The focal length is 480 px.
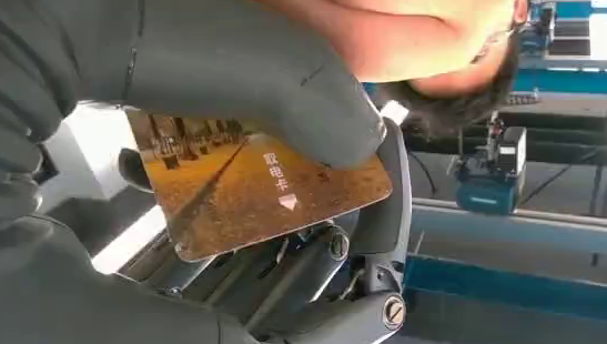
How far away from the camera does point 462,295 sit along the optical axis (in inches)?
83.78

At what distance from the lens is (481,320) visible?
6.877ft

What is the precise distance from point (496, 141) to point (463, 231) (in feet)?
1.65

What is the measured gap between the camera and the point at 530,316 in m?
2.05

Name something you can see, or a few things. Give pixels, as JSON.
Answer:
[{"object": "orange-brown picture card", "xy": [253, 190]}]

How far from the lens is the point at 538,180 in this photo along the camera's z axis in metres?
2.93

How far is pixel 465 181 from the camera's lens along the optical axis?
2168 millimetres

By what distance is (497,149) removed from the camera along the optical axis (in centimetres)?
206.5

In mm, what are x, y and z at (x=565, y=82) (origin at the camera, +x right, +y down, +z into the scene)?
(2076, -718, 3622)

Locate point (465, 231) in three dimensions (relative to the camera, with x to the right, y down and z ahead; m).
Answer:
(0.814, 0.297, 2.315)

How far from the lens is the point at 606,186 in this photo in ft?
8.98

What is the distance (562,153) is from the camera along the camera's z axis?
2.95 metres
